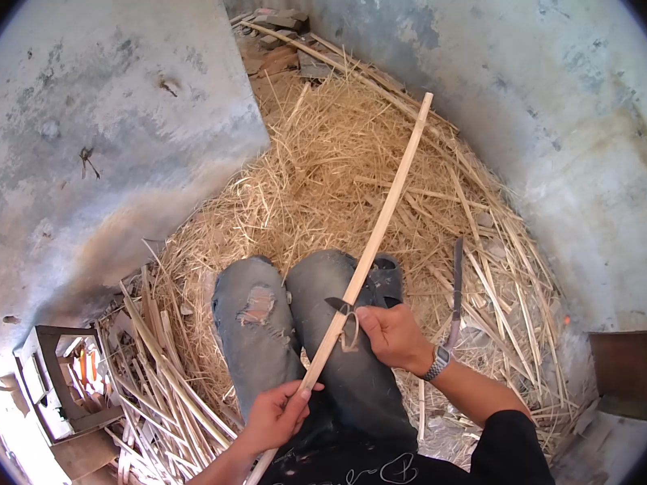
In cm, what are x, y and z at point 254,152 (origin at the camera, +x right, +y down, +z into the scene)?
(-23.5, -31.1, 79.8)

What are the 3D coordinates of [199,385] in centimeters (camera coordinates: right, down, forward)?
(-46.0, 53.1, 73.2)

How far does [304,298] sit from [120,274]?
899mm

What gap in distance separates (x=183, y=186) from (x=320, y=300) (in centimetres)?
62.9

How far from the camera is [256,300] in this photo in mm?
317

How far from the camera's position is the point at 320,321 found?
13.19 inches

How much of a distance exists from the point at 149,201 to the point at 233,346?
1.902 feet

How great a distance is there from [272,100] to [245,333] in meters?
1.01

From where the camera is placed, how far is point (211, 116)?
55.8cm

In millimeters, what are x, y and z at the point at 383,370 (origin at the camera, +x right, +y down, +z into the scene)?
(96, 205, 354)

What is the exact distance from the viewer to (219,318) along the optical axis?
0.34 metres

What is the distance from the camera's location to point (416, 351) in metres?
0.31

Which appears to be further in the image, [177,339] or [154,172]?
[177,339]

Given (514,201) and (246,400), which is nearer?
(246,400)

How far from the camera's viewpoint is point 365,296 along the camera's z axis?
0.38 m

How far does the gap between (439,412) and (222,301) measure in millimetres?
870

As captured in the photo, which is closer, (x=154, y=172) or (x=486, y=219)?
(x=154, y=172)

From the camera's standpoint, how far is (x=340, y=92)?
2.836ft

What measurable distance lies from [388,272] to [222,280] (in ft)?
1.77

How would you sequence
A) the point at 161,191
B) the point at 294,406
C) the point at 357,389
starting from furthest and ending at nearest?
1. the point at 161,191
2. the point at 357,389
3. the point at 294,406

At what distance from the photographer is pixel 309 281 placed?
0.34 m

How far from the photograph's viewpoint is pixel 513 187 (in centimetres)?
78.5

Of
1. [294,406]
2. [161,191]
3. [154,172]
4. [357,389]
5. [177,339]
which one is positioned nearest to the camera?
[294,406]
